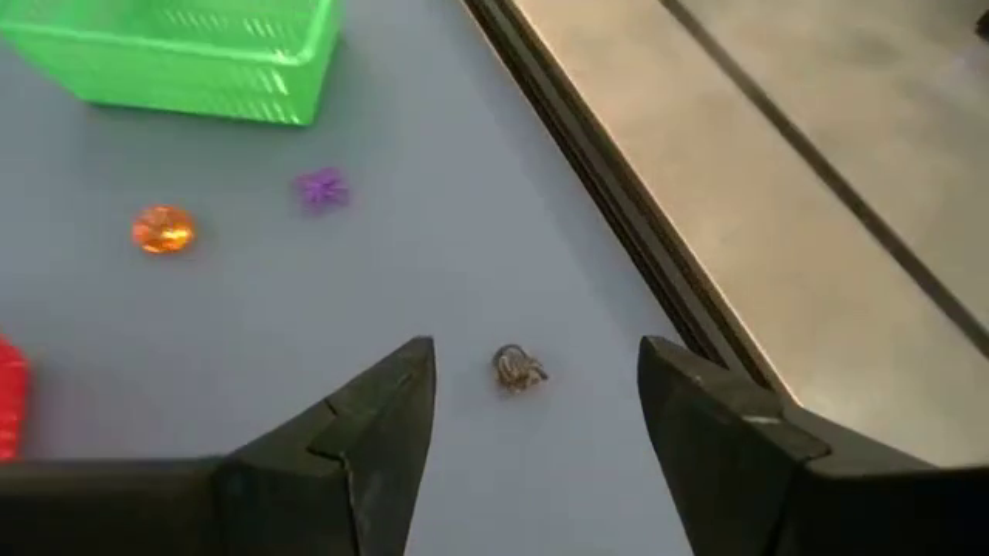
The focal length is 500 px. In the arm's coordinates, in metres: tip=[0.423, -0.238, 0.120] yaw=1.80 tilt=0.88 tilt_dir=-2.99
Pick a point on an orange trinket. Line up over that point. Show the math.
Orange trinket: pixel (163, 230)
Going straight down, the gripper lands at: (490, 459)
Error right in the picture ~ -0.161 m
Error up in the picture ~ 0.100 m
Picture right, in the arm's axes = (cos(yaw), sin(yaw)) = (cos(1.80), sin(1.80)) = (-0.227, 0.974)
Picture up, in the arm's axes = (-sin(yaw), cos(yaw)) = (-0.974, -0.227)
Move = error right * picture right + error up * picture up = -0.161 * (-0.227, 0.974) + 0.100 * (-0.974, -0.227) = (-0.061, -0.180) m
Target = tip + move = (0.423, -0.238) + (-0.061, -0.180) = (0.362, -0.418) m
Distance to move = sqrt((-0.061)**2 + (-0.180)**2) = 0.190 m
Lined up to begin with (within 0.02 m)? 0.190 >= 0.02, so no
